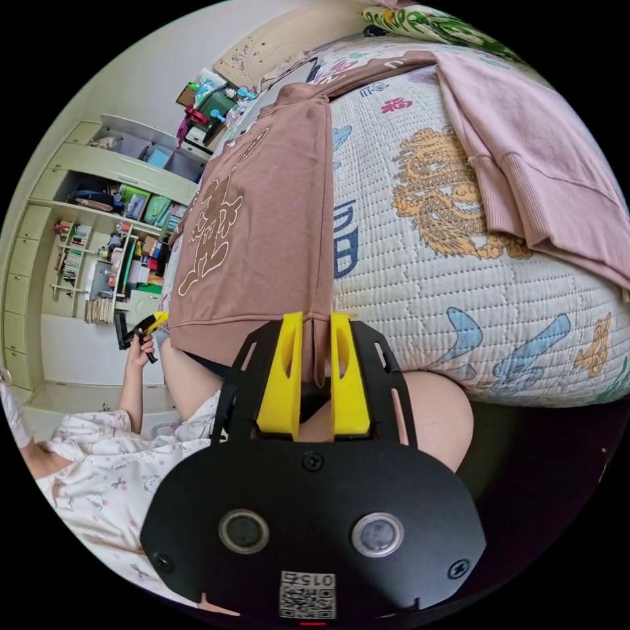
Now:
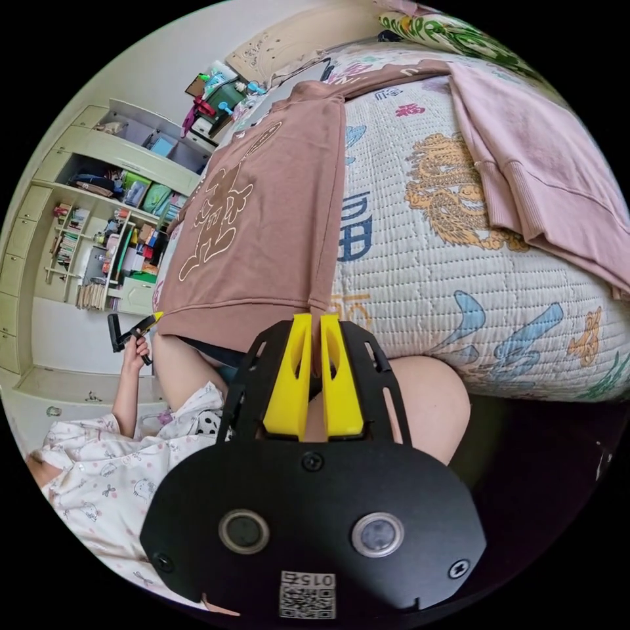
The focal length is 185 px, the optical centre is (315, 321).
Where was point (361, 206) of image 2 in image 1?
[347, 216]
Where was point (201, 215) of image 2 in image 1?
[198, 229]
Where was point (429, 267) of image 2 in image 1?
[419, 282]
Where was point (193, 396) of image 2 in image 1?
[203, 405]
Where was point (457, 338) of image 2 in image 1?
[452, 357]
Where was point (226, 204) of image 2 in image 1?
[219, 217]
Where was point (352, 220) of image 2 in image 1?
[338, 233]
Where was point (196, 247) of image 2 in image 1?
[194, 261]
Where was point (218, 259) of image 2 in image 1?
[214, 274]
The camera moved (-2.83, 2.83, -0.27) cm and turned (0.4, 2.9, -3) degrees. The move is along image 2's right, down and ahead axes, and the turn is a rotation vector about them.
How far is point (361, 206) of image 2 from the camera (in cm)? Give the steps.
Same point in image 1: (347, 216)
Lens distortion: too large to triangulate
Estimated depth ≈ 24.3 cm
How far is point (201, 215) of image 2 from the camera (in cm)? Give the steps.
Same point in image 1: (198, 229)
Lens distortion: too large to triangulate
Estimated depth ≈ 58.0 cm
